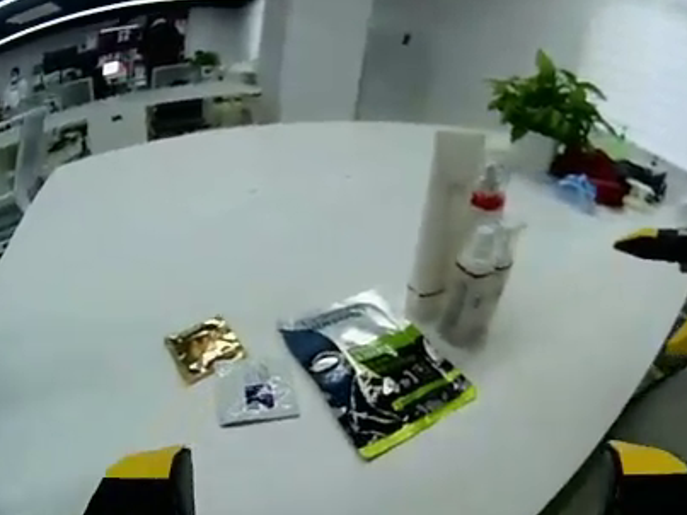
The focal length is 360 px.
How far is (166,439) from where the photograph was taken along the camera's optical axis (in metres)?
0.22

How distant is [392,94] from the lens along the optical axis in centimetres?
316.8

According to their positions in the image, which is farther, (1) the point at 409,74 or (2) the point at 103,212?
(1) the point at 409,74

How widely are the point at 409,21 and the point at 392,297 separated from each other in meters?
3.31

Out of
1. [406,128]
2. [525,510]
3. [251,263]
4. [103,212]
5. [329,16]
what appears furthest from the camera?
[329,16]

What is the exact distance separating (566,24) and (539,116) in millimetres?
1807

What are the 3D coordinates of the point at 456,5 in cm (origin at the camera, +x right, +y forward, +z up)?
(84.1, 237.0, 213.2)

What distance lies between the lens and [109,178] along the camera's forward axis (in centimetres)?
67.8

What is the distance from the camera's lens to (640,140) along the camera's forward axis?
1567mm

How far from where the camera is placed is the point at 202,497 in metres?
0.19

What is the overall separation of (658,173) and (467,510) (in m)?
1.69

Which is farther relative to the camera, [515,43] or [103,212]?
[515,43]

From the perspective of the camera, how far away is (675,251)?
220 mm

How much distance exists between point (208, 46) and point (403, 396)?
621.5 cm

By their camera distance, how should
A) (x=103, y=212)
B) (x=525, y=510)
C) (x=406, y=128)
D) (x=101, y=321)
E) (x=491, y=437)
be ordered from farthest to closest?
(x=406, y=128), (x=103, y=212), (x=101, y=321), (x=491, y=437), (x=525, y=510)

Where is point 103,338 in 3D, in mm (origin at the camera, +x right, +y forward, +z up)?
(-244, 297, -72)

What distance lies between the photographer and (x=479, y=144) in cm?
28.2

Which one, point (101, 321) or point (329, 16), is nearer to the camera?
point (101, 321)

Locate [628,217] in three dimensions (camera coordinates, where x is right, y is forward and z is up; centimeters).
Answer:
(78.9, 78.2, 13.9)

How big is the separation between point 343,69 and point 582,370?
9.681 ft

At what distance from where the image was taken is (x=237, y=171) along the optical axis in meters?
0.70

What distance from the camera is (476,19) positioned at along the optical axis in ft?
7.46

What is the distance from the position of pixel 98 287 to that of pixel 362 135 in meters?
0.87
